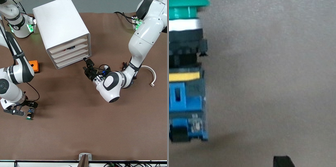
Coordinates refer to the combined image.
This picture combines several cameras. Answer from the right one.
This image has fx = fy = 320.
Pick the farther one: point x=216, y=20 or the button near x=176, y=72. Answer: point x=216, y=20
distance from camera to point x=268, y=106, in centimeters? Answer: 22cm
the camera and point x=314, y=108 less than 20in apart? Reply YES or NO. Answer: YES
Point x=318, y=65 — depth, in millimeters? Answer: 215mm
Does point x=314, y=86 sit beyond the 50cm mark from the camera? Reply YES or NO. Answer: NO
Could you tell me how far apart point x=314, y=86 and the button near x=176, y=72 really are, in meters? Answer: 0.09m
